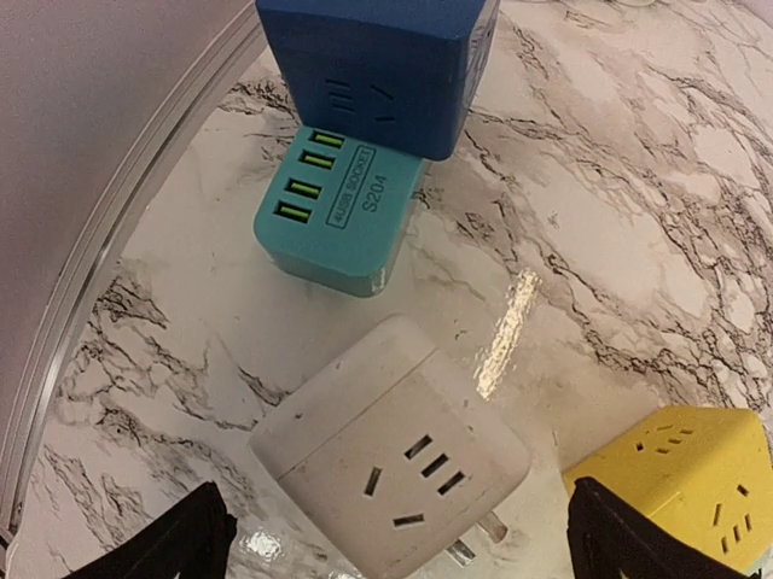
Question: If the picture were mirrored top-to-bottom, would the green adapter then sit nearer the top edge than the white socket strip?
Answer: no

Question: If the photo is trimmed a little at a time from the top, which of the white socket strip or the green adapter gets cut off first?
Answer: the green adapter

